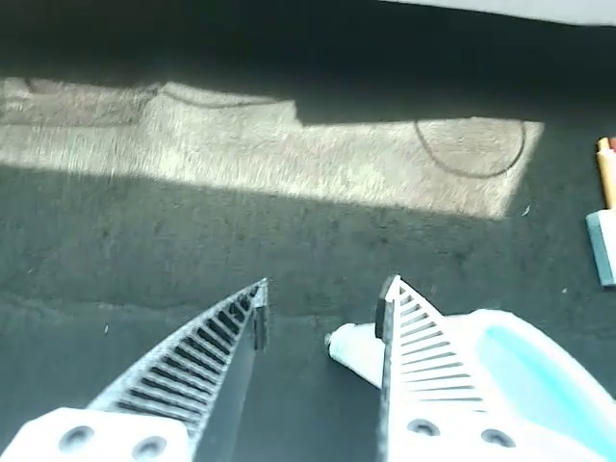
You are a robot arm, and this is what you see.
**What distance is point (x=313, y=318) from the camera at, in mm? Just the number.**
326

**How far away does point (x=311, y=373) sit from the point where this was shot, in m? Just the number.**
0.318

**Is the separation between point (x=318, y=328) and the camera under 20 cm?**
No

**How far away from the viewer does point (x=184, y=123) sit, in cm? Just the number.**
34.6

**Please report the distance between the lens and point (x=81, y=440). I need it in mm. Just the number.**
73

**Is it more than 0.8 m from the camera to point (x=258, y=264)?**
No

